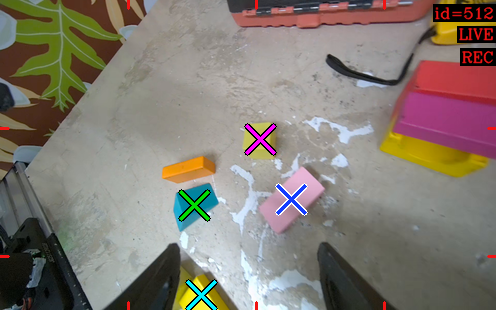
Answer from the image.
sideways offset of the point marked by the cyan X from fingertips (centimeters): left 4.2
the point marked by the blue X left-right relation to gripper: right
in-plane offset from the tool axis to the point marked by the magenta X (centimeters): right 1.5 / up 1.7
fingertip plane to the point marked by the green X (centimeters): 8.8
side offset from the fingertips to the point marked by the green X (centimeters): left 5.7
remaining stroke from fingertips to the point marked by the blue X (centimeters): 6.9
